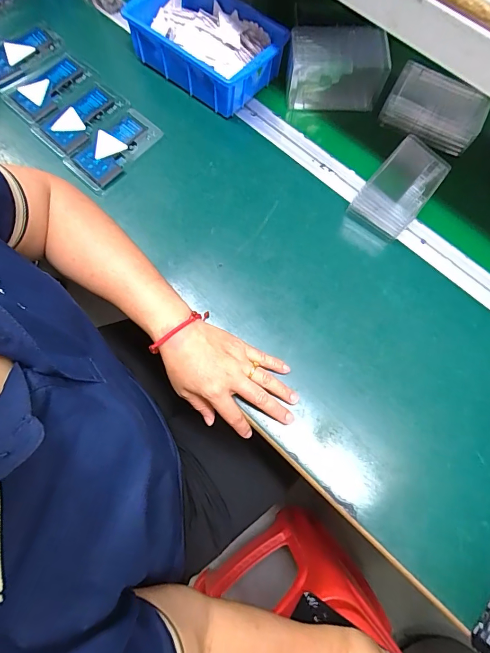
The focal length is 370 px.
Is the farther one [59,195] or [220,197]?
[220,197]

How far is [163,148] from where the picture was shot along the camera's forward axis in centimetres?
50.9

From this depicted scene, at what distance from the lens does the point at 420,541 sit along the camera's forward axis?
385mm

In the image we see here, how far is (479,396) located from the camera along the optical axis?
1.408ft

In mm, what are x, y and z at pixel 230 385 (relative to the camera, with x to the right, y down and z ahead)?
(-15, 62, 392)

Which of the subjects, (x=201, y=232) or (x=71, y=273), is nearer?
(x=71, y=273)

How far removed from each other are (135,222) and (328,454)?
36.5 cm

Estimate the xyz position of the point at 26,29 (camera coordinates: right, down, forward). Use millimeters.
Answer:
(-337, -458, 562)

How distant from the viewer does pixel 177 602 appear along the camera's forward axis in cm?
33.9

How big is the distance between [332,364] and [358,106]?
1.245 feet

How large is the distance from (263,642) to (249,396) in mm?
249

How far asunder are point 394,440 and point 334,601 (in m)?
0.38

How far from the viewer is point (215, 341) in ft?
1.31

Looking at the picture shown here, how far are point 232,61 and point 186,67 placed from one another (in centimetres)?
6.8

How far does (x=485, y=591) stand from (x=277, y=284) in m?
0.38

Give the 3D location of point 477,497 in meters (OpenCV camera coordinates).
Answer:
(0.247, 0.181, 0.398)

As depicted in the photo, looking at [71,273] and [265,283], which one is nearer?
[71,273]

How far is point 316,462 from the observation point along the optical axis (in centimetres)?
40.9

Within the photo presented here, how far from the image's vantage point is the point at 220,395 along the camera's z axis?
1.274 feet

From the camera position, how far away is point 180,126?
52.6 cm

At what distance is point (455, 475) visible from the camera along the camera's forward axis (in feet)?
1.32
